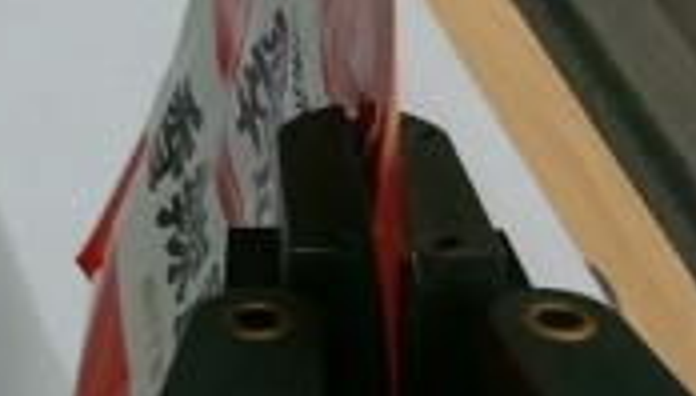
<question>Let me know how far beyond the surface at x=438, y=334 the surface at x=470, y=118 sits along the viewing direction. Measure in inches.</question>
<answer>15.5 inches</answer>
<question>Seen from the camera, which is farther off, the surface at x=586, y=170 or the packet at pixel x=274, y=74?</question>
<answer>the surface at x=586, y=170</answer>
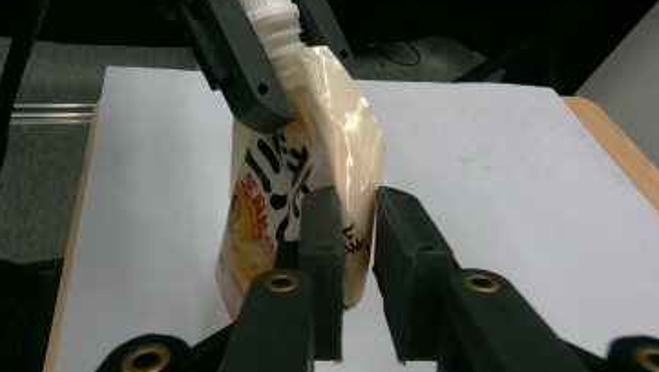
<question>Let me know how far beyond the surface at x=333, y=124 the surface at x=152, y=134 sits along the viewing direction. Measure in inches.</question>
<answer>8.9 inches</answer>
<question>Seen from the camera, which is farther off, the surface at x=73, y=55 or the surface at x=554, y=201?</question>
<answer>the surface at x=73, y=55</answer>
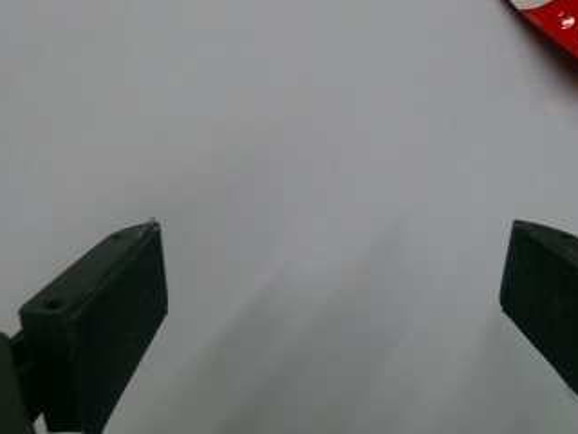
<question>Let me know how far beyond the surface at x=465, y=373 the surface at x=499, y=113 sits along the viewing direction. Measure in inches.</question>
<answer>2.1 inches</answer>
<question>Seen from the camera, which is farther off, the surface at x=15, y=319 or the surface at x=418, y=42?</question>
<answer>the surface at x=418, y=42</answer>
